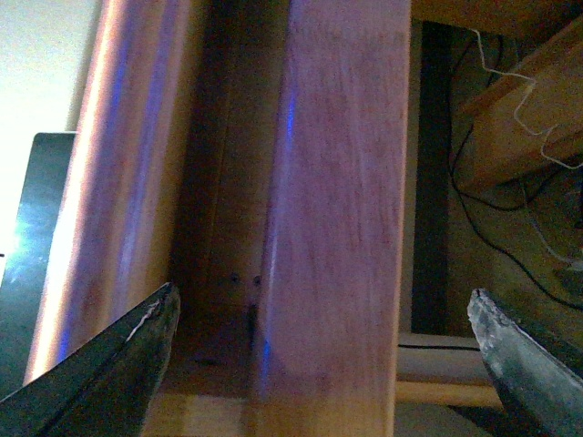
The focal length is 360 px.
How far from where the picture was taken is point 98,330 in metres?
0.099

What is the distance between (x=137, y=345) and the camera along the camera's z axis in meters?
0.078

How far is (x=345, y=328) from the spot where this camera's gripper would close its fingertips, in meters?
0.013

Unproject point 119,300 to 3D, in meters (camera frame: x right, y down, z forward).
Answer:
(-0.049, 0.022, 0.103)

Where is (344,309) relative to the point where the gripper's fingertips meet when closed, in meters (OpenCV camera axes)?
(0.007, 0.004, 0.006)

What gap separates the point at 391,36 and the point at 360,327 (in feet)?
0.315

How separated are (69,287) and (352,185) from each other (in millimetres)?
86

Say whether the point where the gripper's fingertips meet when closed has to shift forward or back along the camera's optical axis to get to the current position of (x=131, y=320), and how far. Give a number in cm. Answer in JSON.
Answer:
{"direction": "back", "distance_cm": 2.0}

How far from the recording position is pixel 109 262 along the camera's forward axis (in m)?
0.102

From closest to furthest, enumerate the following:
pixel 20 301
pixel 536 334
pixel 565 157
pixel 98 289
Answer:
1. pixel 536 334
2. pixel 98 289
3. pixel 20 301
4. pixel 565 157

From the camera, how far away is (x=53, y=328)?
96mm

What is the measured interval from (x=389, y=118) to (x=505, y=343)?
7.3 cm

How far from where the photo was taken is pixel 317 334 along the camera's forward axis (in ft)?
0.349

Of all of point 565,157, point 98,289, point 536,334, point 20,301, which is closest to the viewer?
point 536,334

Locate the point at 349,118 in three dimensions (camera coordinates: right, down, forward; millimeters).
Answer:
(19, -34, 118)

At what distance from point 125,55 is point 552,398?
0.457ft

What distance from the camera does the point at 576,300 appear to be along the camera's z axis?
2.418ft

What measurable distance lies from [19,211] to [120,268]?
15.58 inches

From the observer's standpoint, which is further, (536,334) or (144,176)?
(144,176)

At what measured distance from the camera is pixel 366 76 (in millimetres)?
120

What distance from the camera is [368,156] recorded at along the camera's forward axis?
116 millimetres

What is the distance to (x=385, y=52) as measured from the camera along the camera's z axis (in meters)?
0.121

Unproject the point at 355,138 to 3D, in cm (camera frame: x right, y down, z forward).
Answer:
(2.1, -2.7, 11.7)

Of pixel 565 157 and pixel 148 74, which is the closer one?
pixel 148 74

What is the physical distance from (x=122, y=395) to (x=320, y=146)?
0.281 ft

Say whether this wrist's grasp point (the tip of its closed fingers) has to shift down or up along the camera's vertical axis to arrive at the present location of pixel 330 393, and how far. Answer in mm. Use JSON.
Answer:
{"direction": "down", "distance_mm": 27}

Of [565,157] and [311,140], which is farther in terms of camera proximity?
[565,157]
